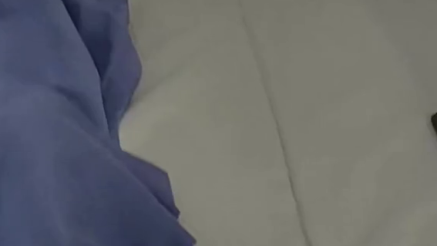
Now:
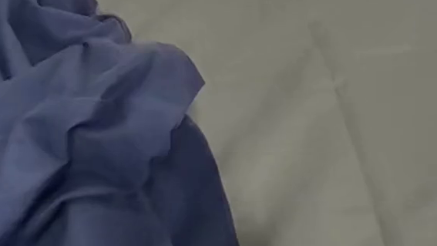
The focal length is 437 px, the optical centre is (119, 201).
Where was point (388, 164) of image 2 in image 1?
[267, 41]
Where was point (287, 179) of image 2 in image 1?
[208, 42]
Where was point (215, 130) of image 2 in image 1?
[171, 24]
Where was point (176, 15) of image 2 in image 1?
out of view
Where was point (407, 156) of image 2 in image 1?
[279, 39]
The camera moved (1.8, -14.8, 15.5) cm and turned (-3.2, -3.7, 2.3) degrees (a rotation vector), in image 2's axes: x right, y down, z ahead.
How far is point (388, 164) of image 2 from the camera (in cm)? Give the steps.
Match in image 1: (267, 41)
Lens distortion: too large to triangulate
Depth by eye ≈ 18.4 cm
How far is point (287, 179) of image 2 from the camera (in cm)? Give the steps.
Match in image 1: (208, 42)
Lens distortion: too large to triangulate
Depth by eye ≈ 18.5 cm
